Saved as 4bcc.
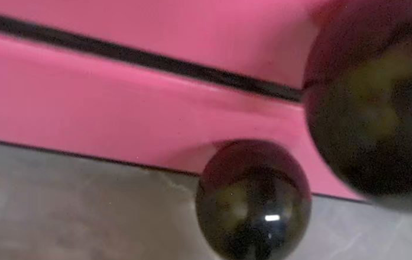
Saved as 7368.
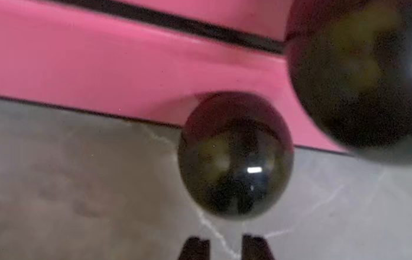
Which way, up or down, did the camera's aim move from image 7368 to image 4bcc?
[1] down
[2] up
2
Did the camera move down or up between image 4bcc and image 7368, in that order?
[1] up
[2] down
2
